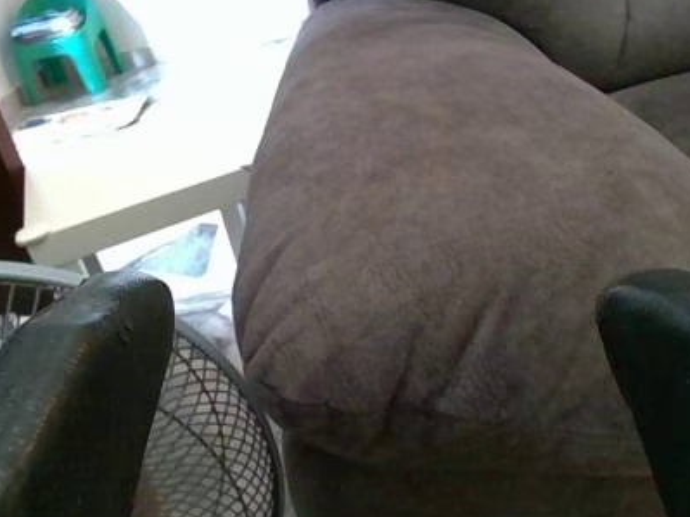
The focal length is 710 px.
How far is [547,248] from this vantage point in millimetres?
260

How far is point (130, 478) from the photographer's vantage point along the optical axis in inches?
3.34

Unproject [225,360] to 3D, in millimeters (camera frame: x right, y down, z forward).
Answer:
(-69, 58, 399)

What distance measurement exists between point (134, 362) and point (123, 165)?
40.37 inches

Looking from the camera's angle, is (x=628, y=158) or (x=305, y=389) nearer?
(x=305, y=389)

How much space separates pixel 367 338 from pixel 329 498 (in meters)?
0.115

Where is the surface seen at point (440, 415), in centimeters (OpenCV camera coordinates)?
(3.5, 5.8, 25.9)

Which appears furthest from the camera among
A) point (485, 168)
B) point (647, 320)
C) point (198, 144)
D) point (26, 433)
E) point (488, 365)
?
point (198, 144)

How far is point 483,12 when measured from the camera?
0.712 m

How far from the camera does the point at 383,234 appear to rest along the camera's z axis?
0.273 meters

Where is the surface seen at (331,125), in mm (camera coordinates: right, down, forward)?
(-8, -72, 371)

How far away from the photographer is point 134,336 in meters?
0.085

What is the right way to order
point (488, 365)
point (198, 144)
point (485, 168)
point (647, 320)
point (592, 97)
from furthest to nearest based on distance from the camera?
point (198, 144)
point (592, 97)
point (485, 168)
point (488, 365)
point (647, 320)

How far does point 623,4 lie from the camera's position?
0.710 m

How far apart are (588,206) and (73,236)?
30.38 inches

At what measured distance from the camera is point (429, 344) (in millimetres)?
251

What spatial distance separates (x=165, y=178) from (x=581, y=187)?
2.521 feet

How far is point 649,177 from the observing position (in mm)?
304

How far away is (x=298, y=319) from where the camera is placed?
26.7cm

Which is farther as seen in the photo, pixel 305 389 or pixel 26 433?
pixel 305 389

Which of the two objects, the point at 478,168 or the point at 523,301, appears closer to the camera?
the point at 523,301

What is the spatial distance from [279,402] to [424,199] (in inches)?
3.93

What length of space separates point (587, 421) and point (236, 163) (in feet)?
2.515
